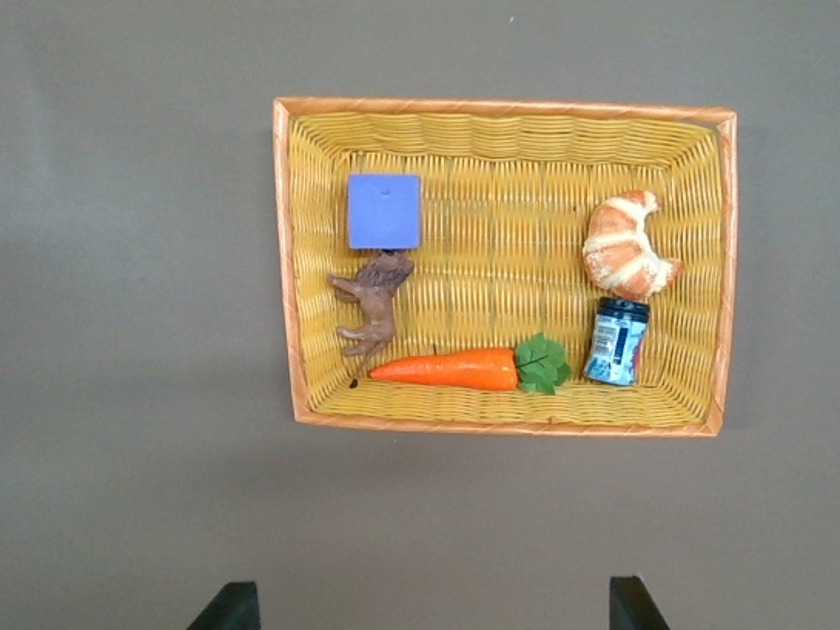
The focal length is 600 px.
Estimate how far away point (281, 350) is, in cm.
58.2
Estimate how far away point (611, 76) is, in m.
0.546
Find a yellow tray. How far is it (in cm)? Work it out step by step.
Location: (515, 174)
Edge pixels: (280, 262), (733, 272)
Apparent span = √((733 - 280)² + (272 - 262)²) = 453 px
Actual span ≈ 39.0 cm
Distance from the camera = focal length × actual span / apparent span = 600 × 39.0 / 453 = 51.7 cm
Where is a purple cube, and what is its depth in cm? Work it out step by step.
Location: (383, 199)
Edge pixels: (384, 174), (384, 248)
Apparent span = 248 - 174 = 74 px
Actual span ≈ 6.1 cm
Distance from the camera = focal length × actual span / apparent span = 600 × 6.1 / 74 = 49.5 cm
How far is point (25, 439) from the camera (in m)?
0.594
